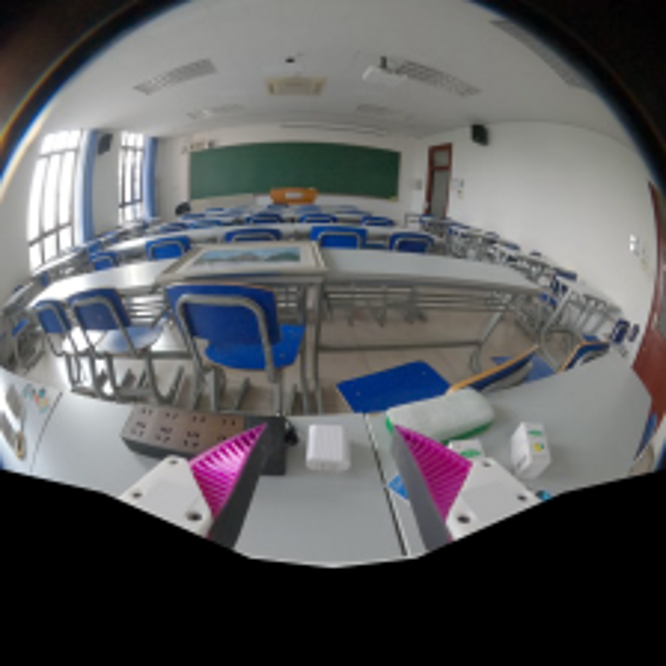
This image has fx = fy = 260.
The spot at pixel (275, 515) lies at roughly 0.22 m from the camera.
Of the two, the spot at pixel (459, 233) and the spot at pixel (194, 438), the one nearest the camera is the spot at pixel (194, 438).
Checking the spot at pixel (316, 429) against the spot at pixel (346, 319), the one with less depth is the spot at pixel (316, 429).
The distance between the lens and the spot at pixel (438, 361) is 1.79 m.
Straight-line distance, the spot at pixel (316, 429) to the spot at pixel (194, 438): 0.15 m.
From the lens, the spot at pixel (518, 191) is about 2.91 m away.
